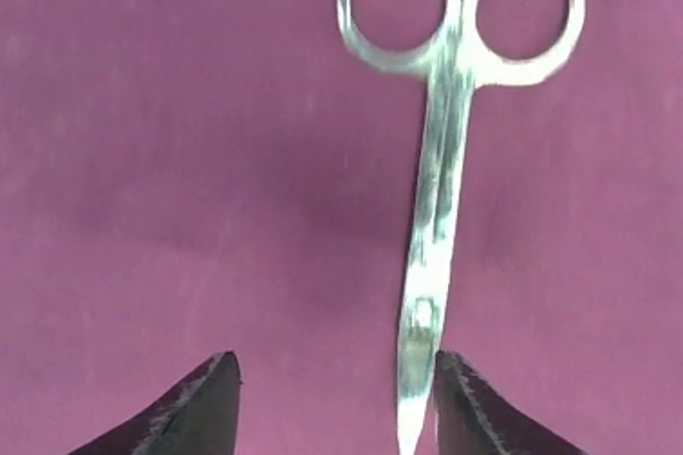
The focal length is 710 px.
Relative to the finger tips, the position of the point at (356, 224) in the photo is higher.
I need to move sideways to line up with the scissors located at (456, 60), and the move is 0.026 m to the right.
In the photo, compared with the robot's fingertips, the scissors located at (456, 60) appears higher.
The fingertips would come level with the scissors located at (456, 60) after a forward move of 0.054 m.
